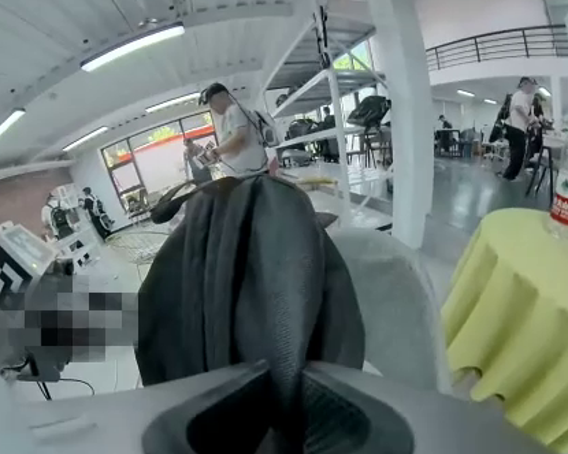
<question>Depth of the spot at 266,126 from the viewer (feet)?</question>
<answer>6.0 ft</answer>
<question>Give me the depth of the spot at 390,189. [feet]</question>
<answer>7.8 ft</answer>
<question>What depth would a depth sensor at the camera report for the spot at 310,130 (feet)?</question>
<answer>7.2 ft</answer>
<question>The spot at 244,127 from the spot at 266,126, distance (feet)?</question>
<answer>1.0 ft</answer>
